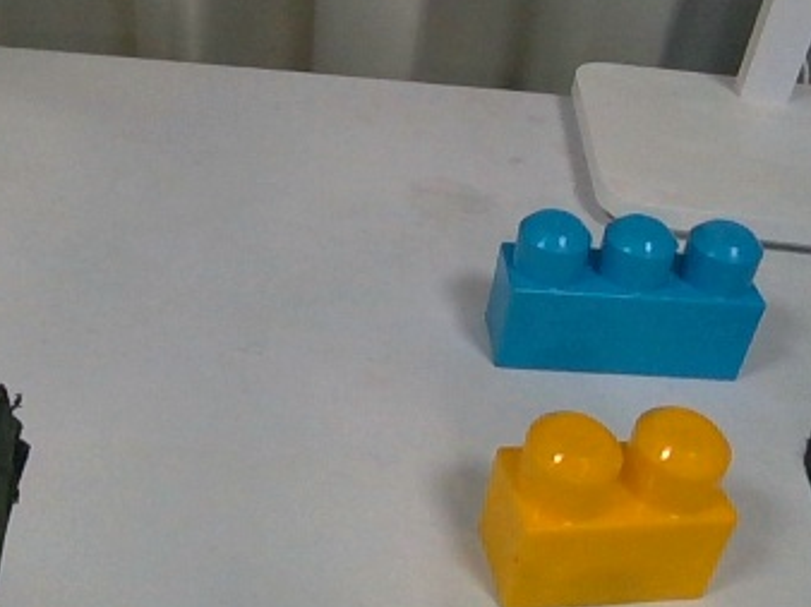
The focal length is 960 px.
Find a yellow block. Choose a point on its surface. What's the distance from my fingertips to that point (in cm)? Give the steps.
Where the fingertips would meet: pixel (410, 418), depth ≈ 10.2 cm
Yellow block: pixel (593, 519), depth ≈ 26.6 cm
Ahead = object depth − fingertip depth = 26.6 − 10.2 = 16.4 cm
Right of the fingertips ≈ 6.8 cm
Down from the fingertips ≈ 5.8 cm
Distance = √(ahead² + right² + down²) = √(16.4² + 6.8² + 5.8²) = 18.7 cm
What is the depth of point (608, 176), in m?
0.473
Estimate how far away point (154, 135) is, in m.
0.531
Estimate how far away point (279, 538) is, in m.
0.303
